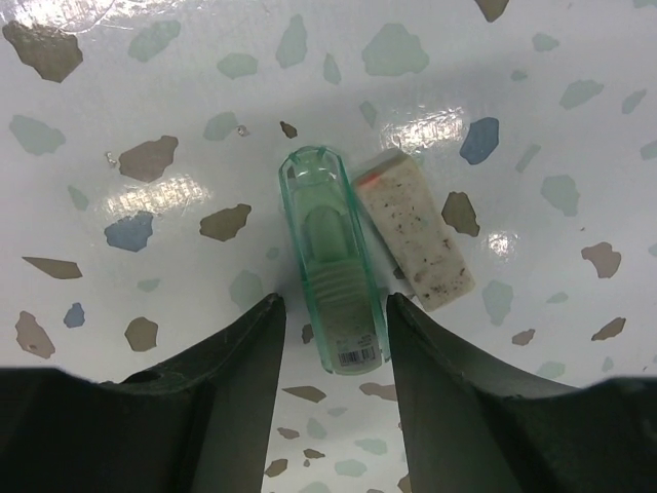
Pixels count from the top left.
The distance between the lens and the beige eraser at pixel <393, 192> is 0.125 m.
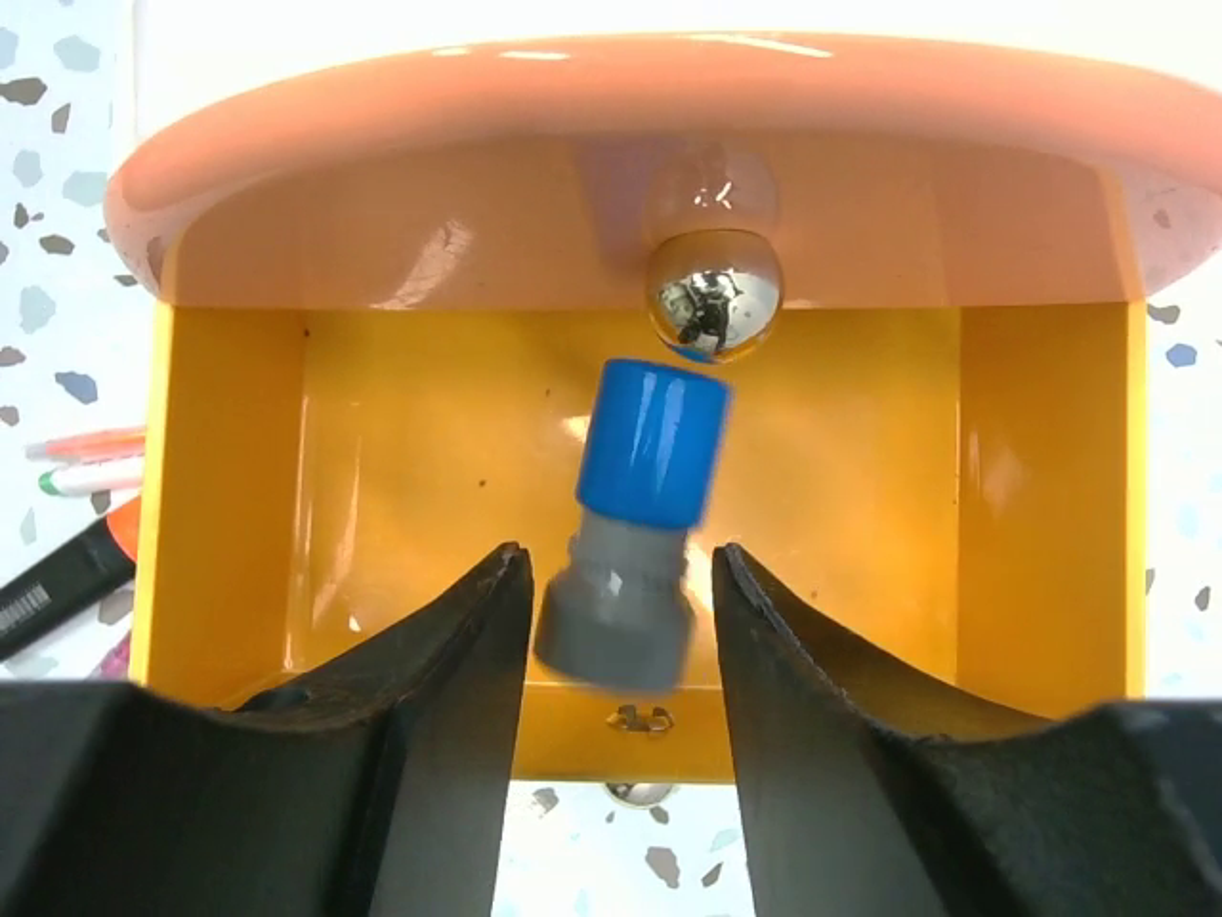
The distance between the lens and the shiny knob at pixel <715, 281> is 0.121 m.
